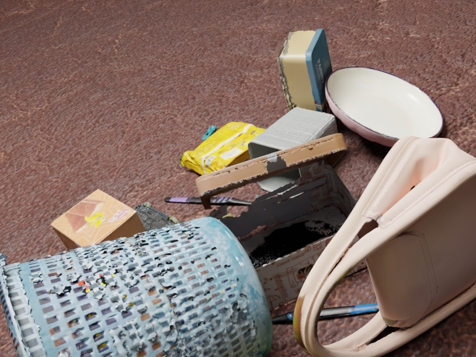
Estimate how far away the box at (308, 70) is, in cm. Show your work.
Edge pixels: (302, 30), (313, 110)
Real span ~ 12.8 cm
Span in the image = sqrt((313 - 302)**2 + (110 - 30)**2) = 81 px
Focal length ~ 540 px
Depth = focal length * real span / span in the image = 540 * 12.8 / 81 = 85.3 cm
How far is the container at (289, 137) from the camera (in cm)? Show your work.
Edge pixels: (257, 183), (336, 120)
Real span ~ 15.0 cm
Span in the image = sqrt((336 - 257)**2 + (183 - 120)**2) = 101 px
Depth = focal length * real span / span in the image = 540 * 15.0 / 101 = 80.2 cm
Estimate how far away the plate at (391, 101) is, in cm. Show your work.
Edge pixels: (325, 87), (442, 129)
Real span ~ 19.3 cm
Span in the image = sqrt((442 - 325)**2 + (129 - 87)**2) = 124 px
Depth = focal length * real span / span in the image = 540 * 19.3 / 124 = 84.0 cm
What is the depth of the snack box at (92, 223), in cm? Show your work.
Edge pixels: (66, 248), (129, 206)
Real span ~ 10.1 cm
Span in the image = sqrt((129 - 66)**2 + (248 - 206)**2) = 76 px
Depth = focal length * real span / span in the image = 540 * 10.1 / 76 = 71.8 cm
